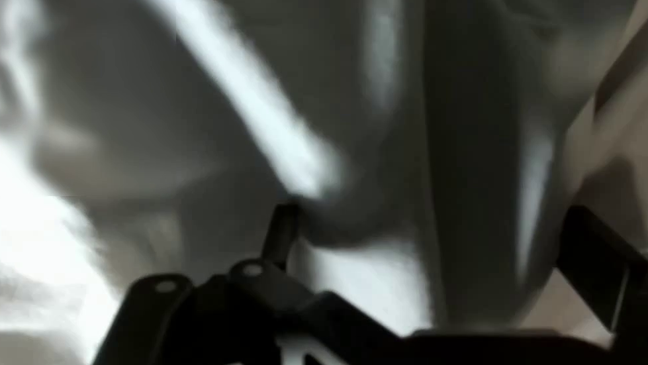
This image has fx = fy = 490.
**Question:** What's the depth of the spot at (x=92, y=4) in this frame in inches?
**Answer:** 5.0 inches

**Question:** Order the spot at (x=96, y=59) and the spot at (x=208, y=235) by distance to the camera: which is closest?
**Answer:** the spot at (x=96, y=59)

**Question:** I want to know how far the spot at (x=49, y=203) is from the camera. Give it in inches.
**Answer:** 5.9 inches

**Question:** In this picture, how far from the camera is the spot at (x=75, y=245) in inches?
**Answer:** 6.1 inches

